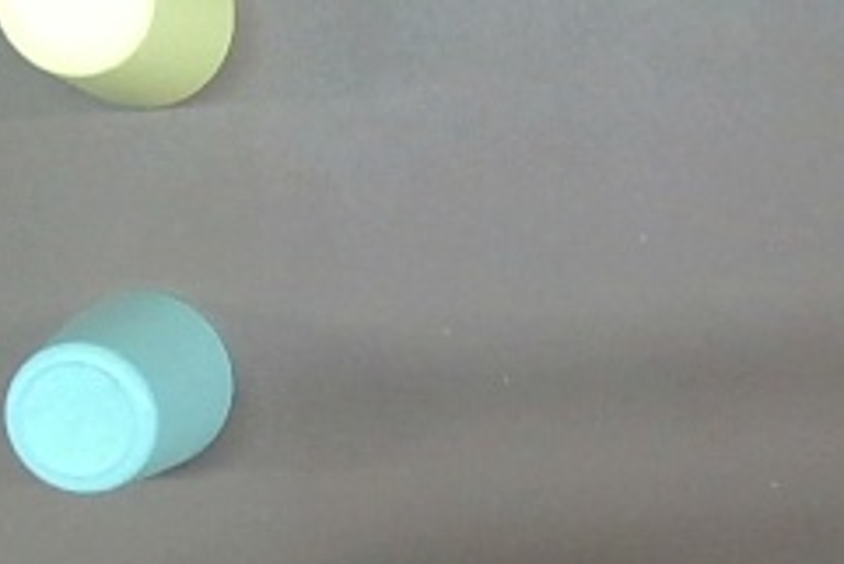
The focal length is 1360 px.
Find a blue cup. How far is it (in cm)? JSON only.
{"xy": [131, 390], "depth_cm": 49.6}
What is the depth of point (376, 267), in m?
0.566
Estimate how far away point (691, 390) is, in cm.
57.5
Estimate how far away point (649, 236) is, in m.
0.563
